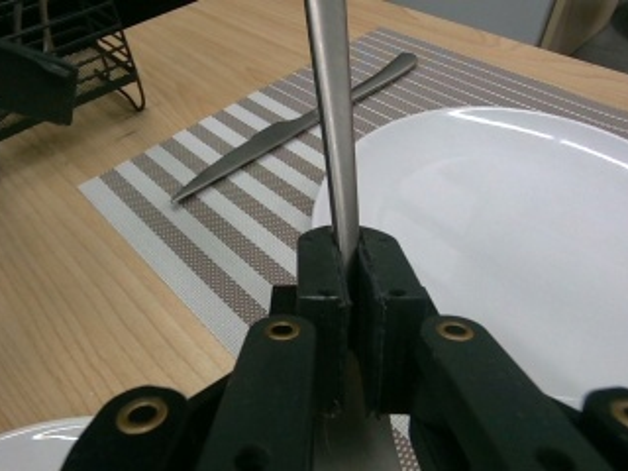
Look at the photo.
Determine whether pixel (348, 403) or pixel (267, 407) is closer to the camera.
pixel (267, 407)
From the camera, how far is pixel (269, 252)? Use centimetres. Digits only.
22.5
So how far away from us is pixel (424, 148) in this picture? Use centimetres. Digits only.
26.3
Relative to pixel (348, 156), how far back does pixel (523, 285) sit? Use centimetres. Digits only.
11.7
